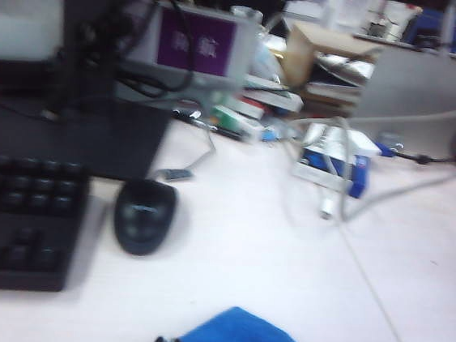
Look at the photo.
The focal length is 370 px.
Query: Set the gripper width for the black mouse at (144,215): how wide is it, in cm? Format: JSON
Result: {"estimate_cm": 5.4}
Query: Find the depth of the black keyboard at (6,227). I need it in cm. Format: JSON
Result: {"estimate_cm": 30.0}
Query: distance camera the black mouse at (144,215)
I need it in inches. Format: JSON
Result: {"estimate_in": 13.3}
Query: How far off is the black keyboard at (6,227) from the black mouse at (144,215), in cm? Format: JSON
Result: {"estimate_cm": 11.2}
